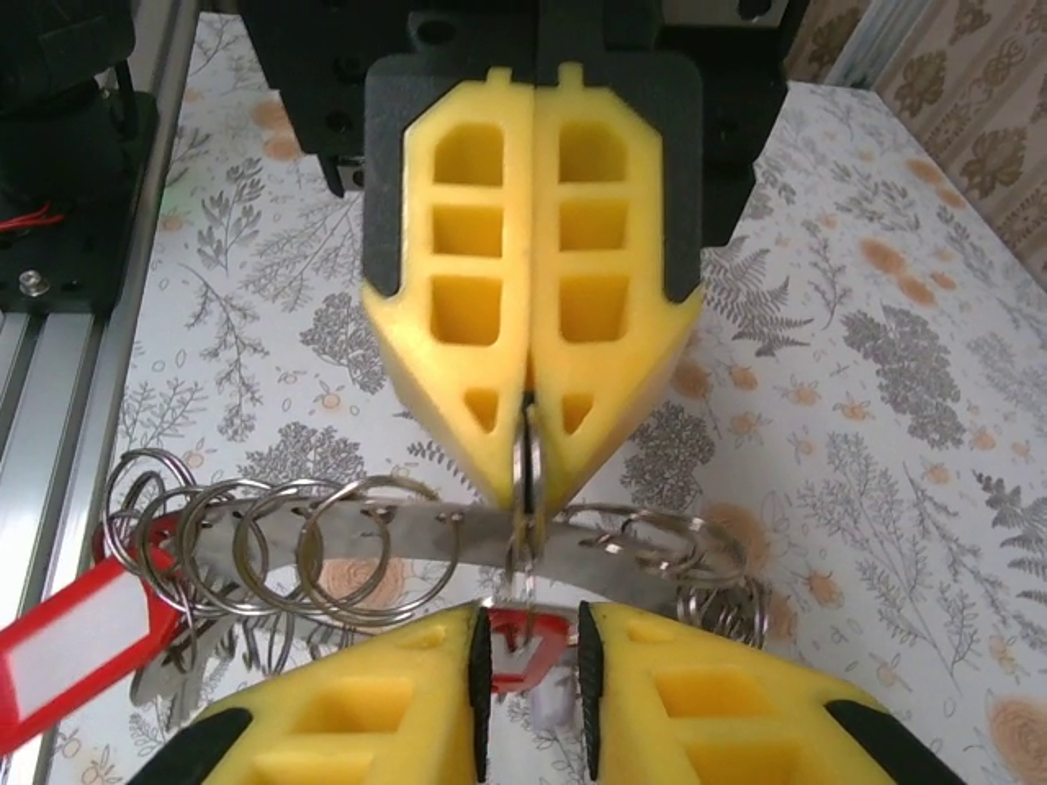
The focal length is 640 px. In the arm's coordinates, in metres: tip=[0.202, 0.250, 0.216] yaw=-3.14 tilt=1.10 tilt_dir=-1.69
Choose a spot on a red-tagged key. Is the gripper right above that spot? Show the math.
Red-tagged key: pixel (92, 633)
Spot straight below the gripper: (415, 782)
Gap right in the image ≈ -0.071 m
Gap up in the image ≈ 0.006 m
Image right, in the arm's axes = (cos(yaw), sin(yaw)) = (cos(-3.14), sin(-3.14)) = (-1.000, -0.002)
Image up, in the arm's axes = (-sin(yaw), cos(yaw)) = (0.002, -1.000)
Move = gap right × image right + gap up × image up = -0.071 × (-1.000, -0.002) + 0.006 × (0.002, -1.000) = (0.071, -0.006) m
Target = tip + move = (0.202, 0.250) + (0.071, -0.006) = (0.273, 0.244) m
Distance to move = √(0.071² + (-0.006)²) = 0.071 m
Lined up (within 0.02 m)? 0.071 ≥ 0.02, so no
